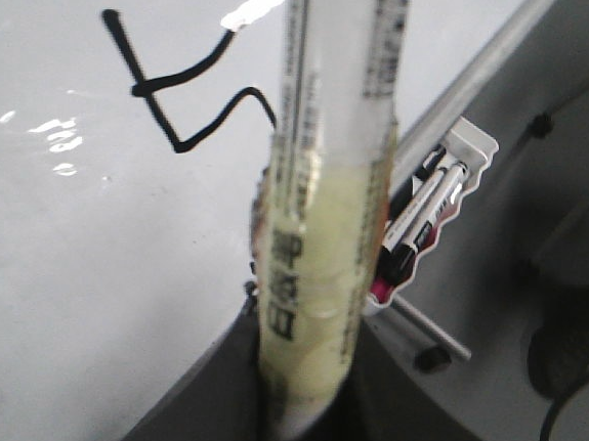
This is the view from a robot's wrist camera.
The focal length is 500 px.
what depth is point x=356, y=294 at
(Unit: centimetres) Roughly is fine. 8
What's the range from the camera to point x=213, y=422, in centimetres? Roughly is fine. 7
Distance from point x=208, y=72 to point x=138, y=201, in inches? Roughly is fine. 2
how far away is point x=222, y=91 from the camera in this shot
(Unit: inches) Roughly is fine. 7
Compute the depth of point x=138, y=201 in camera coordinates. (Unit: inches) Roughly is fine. 6
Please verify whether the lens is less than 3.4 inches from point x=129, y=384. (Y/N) N
